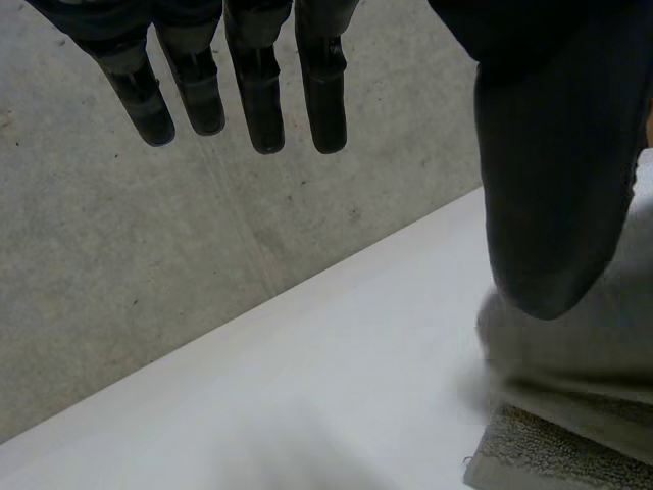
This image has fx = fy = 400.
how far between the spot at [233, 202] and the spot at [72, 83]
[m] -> 0.288
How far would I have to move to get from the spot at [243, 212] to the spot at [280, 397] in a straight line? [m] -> 0.382
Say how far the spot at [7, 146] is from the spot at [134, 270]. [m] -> 0.238
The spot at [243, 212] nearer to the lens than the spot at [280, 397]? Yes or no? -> No.
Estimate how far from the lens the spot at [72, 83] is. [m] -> 0.582
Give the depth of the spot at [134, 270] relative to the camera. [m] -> 0.628
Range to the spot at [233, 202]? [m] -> 0.690
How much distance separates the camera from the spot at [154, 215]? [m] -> 0.637
